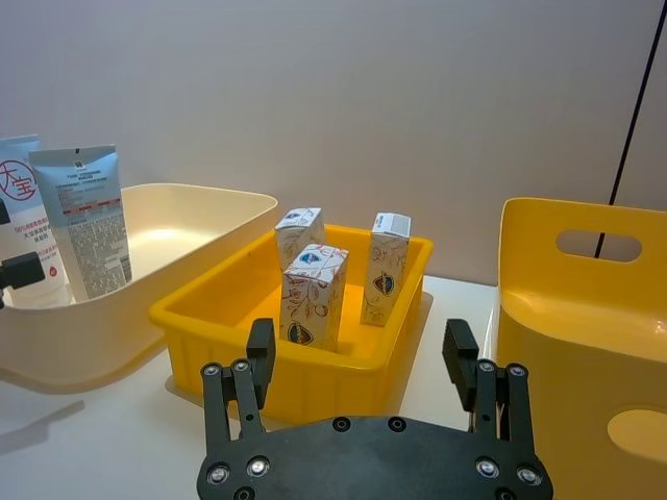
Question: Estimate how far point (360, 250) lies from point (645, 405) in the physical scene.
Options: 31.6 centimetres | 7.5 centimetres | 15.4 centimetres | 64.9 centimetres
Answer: 31.6 centimetres

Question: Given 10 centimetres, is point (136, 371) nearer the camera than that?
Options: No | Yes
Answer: No

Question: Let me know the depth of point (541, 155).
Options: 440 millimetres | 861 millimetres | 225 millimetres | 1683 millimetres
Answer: 440 millimetres

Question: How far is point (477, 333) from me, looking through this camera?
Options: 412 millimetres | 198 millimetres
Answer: 412 millimetres

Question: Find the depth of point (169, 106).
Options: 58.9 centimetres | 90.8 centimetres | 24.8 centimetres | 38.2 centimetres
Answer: 58.9 centimetres

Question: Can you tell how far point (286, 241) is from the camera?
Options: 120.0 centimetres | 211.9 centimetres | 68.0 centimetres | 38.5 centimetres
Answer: 38.5 centimetres

